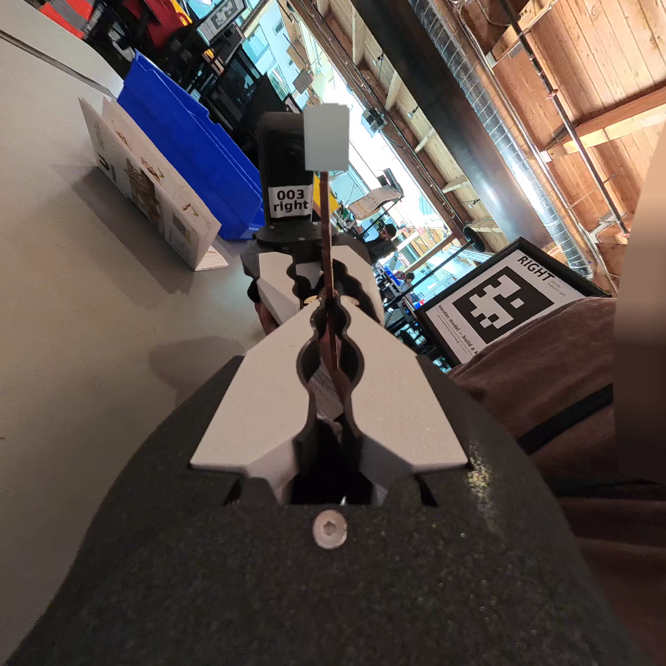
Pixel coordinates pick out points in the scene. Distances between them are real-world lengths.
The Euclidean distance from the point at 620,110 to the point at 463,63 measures 1.52 m.
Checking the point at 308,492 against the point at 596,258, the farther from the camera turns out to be the point at 596,258.
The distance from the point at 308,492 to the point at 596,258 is 4.82 m.
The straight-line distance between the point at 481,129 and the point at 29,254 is 4.73 m.
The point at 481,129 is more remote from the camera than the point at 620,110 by 0.99 m.
